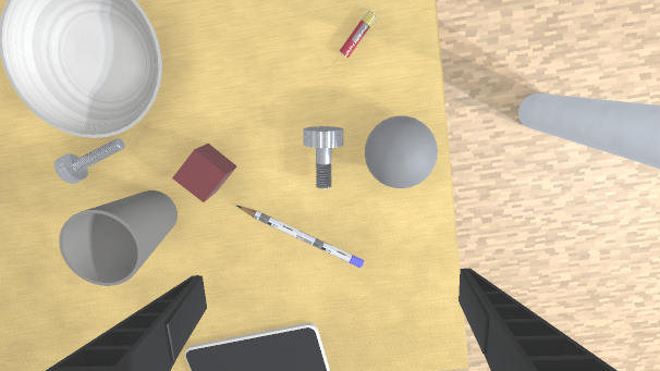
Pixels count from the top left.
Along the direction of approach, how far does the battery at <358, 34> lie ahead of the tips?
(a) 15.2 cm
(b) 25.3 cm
b
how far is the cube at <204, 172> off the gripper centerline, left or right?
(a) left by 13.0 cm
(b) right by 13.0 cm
a
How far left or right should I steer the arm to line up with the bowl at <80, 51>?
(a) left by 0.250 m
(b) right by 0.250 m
a
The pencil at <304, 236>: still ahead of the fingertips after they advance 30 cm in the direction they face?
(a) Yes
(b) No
b
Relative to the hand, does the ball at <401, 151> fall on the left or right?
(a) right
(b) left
a
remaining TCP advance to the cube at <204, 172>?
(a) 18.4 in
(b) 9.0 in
b
